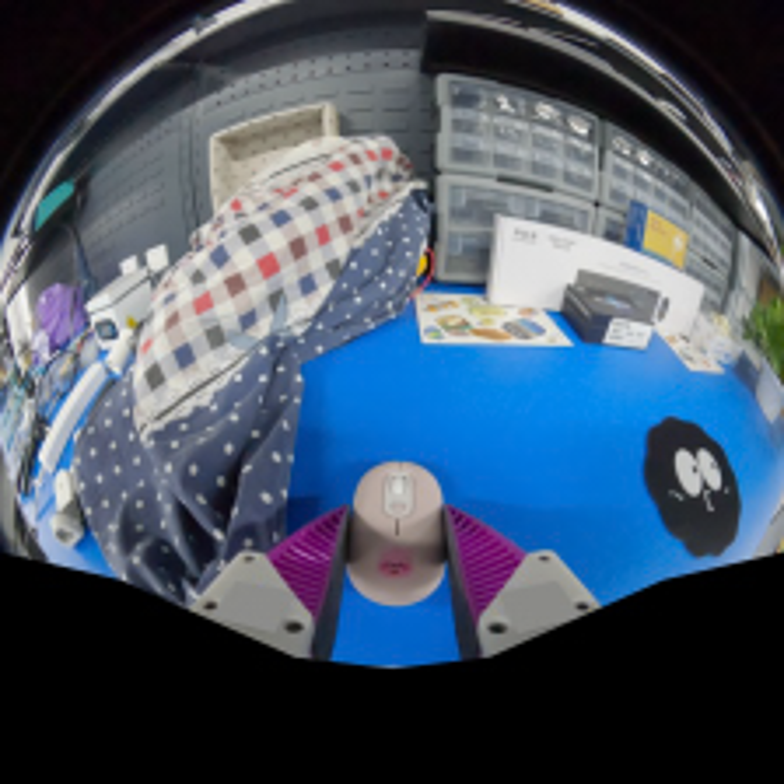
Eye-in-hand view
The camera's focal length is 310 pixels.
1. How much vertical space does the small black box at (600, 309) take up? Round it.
7 cm
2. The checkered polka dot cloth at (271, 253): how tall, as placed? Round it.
24 cm
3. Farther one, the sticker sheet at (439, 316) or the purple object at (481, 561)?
the sticker sheet
